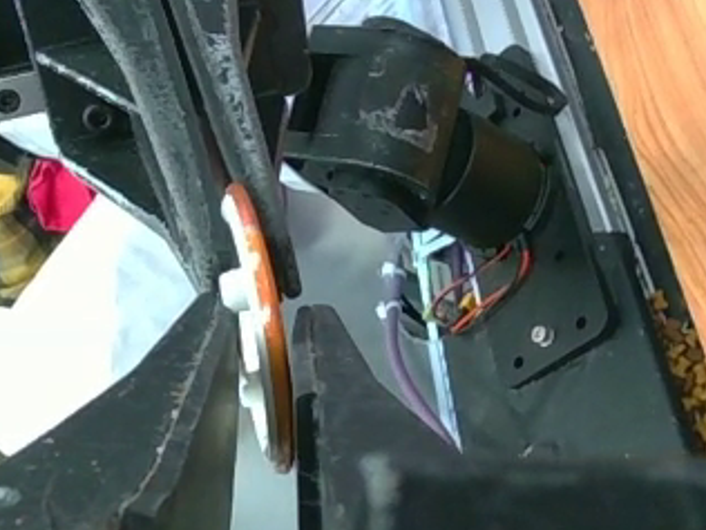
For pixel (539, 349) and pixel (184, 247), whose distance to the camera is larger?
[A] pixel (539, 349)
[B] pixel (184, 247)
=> [A]
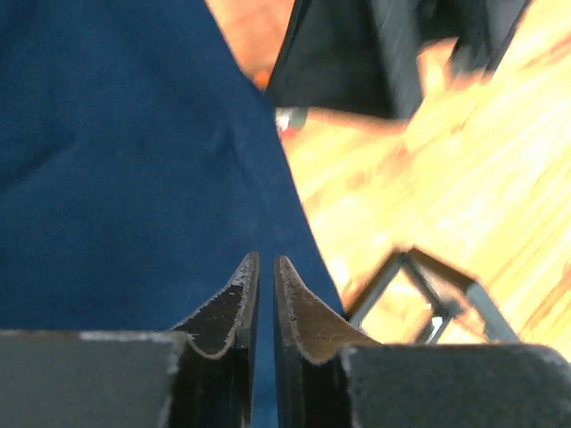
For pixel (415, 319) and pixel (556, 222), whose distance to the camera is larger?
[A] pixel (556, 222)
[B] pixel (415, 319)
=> [A]
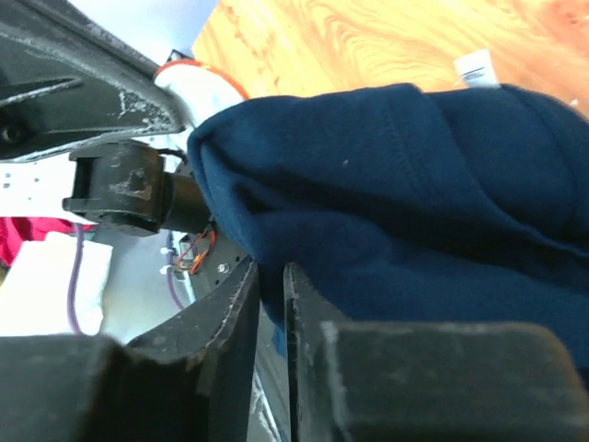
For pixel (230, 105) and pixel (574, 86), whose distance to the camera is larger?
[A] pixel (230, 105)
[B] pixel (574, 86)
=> [B]
